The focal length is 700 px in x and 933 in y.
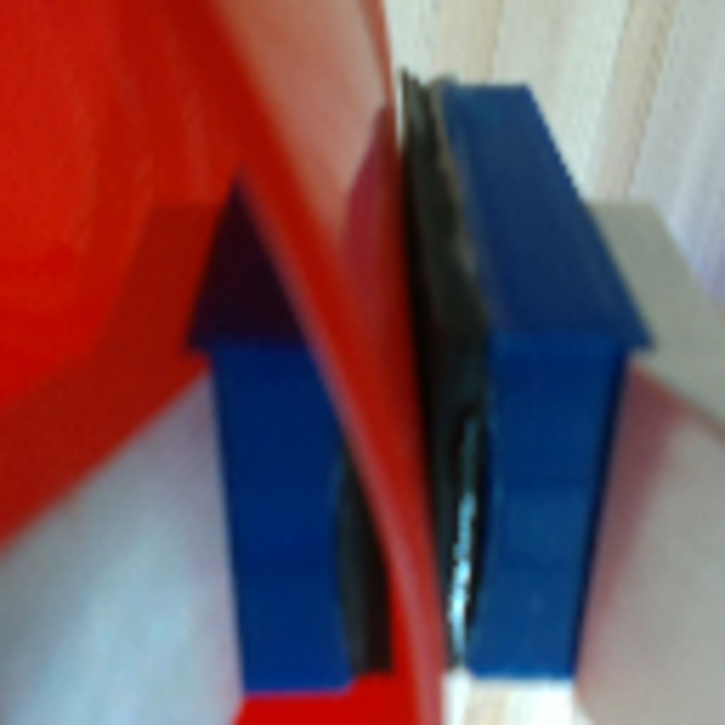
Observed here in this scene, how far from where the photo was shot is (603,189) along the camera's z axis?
39.3 centimetres

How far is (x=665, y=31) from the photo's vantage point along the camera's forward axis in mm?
369

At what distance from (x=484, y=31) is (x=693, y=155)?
148 mm

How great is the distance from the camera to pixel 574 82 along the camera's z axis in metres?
0.36

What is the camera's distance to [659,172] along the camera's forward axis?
1.314 ft

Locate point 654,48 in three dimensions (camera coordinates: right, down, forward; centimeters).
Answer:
(15.2, -12.3, 37.0)

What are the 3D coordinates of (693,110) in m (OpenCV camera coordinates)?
(0.183, -0.104, 0.392)

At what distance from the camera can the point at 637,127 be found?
38.5 centimetres

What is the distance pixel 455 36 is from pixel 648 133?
0.13 m

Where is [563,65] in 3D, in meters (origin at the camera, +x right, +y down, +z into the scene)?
(0.102, -0.113, 0.359)

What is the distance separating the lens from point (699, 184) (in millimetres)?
411

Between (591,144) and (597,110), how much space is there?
0.045 ft

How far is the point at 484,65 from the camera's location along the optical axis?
347 mm

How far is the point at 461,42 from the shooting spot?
1.112 feet

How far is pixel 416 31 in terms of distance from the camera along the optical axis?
331mm
